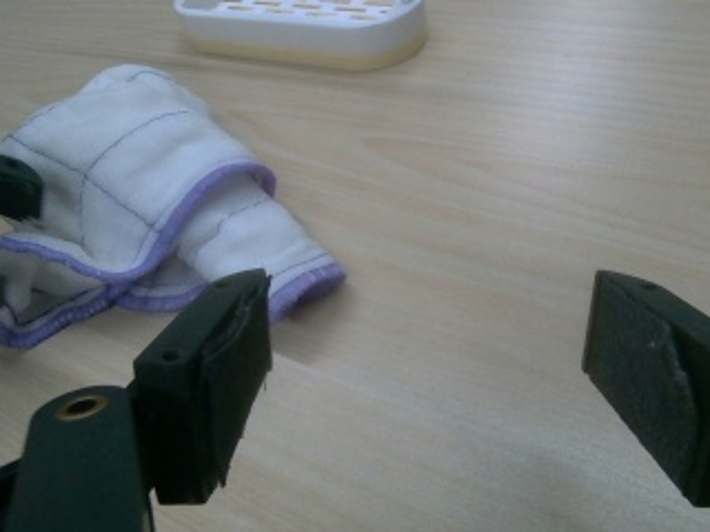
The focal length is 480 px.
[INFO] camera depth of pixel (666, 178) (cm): 18.1
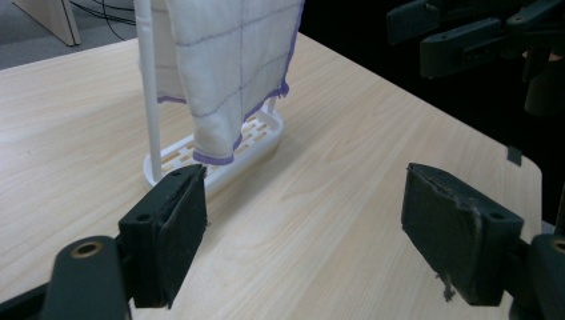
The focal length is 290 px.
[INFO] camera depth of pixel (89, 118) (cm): 30.8
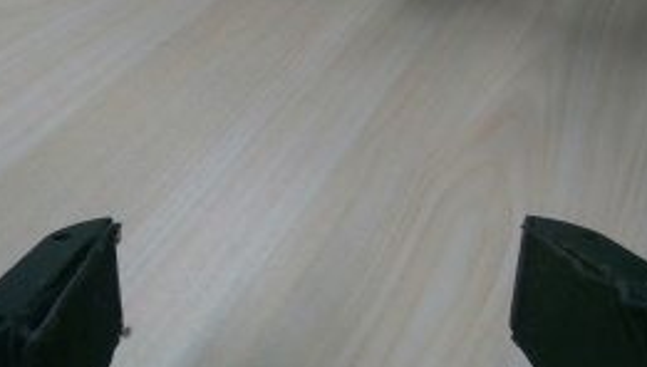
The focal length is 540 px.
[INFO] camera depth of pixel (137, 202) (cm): 15.5
